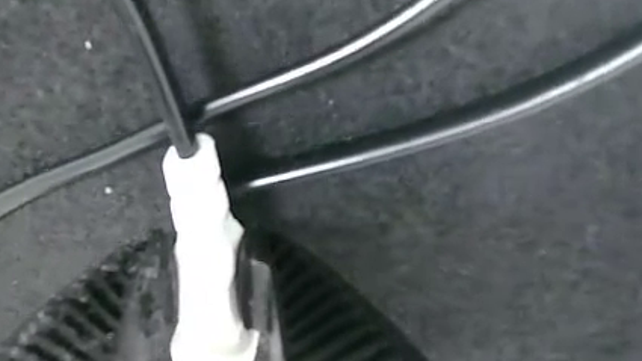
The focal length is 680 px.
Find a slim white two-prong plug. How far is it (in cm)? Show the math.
Position in the image: (206, 269)
Endpoints: (177, 271), (248, 268)
Size in pixels = √((248 − 177)² + (271 − 268)²) = 71 px
Real size ≈ 1.3 cm
Depth = focal length × real size ÷ size in pixels = 680 × 1.3 ÷ 71 = 12.5 cm
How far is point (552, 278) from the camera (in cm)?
11.8
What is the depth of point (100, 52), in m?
0.108
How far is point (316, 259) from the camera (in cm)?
11.8
